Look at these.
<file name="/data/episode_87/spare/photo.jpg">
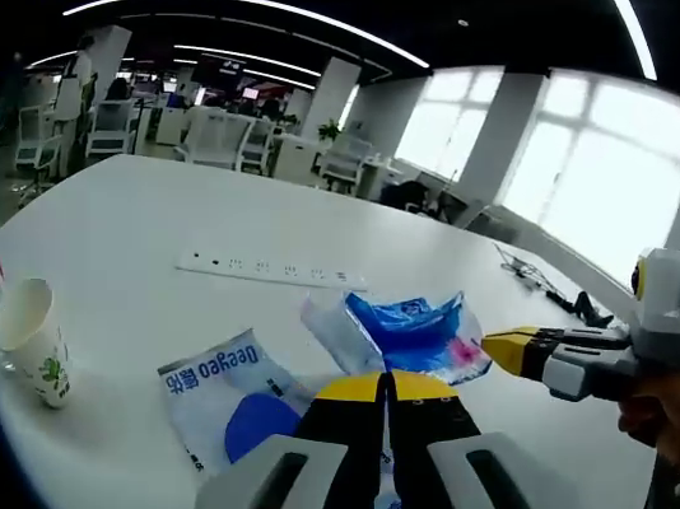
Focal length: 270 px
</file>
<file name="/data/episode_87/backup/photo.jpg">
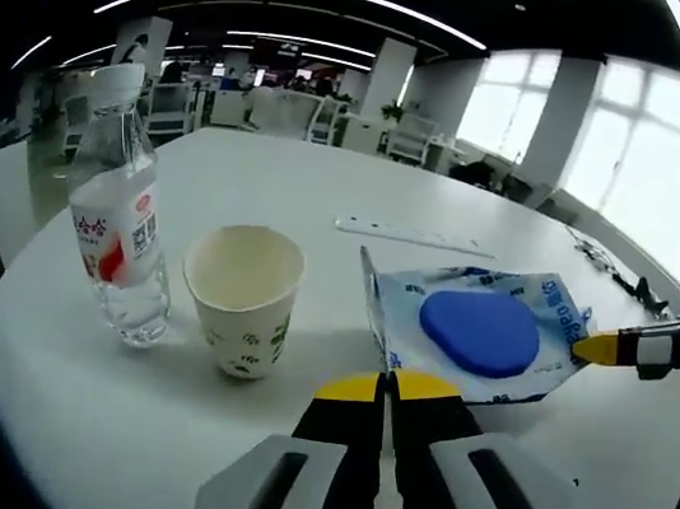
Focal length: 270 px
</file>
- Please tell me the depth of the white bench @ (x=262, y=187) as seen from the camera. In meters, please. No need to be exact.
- 0.4 meters
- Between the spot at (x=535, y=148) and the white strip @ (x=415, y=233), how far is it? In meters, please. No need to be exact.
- 3.0 meters
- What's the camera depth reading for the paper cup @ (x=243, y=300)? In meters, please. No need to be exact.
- 0.2 meters
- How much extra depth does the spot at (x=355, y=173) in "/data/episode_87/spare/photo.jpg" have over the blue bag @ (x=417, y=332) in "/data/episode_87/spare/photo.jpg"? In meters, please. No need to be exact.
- 3.0 meters
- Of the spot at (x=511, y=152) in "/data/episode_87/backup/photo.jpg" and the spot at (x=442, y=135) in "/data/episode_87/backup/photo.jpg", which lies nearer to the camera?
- The spot at (x=511, y=152) in "/data/episode_87/backup/photo.jpg"
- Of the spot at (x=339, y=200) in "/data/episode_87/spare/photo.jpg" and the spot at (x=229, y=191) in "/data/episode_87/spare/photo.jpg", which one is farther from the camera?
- The spot at (x=339, y=200) in "/data/episode_87/spare/photo.jpg"
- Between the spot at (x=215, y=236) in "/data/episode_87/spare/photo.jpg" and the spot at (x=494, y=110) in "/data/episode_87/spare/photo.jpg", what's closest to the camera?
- The spot at (x=215, y=236) in "/data/episode_87/spare/photo.jpg"
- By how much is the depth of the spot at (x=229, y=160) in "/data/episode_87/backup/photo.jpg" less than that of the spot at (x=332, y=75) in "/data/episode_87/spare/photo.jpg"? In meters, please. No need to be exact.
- 4.2 meters
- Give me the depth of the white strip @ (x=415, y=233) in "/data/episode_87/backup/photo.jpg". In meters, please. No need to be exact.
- 0.4 meters
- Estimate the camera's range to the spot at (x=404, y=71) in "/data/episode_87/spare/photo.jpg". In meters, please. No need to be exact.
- 4.3 meters
